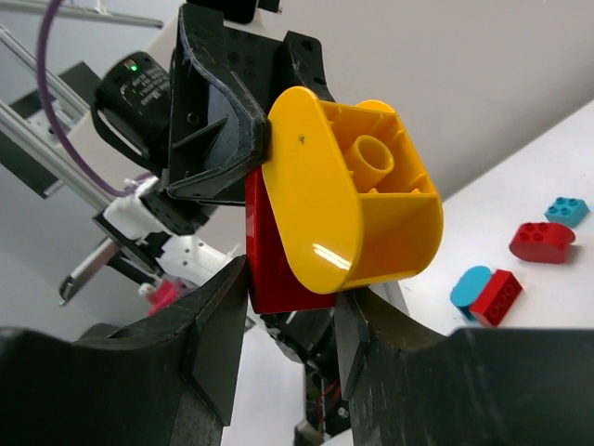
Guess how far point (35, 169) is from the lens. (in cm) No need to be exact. around 82 cm
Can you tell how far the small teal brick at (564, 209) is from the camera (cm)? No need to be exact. around 44 cm
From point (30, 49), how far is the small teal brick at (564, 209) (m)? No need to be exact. around 1.10 m
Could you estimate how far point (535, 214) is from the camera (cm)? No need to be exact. around 50 cm
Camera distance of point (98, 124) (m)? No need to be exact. around 0.26 m
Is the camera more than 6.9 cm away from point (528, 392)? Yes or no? no
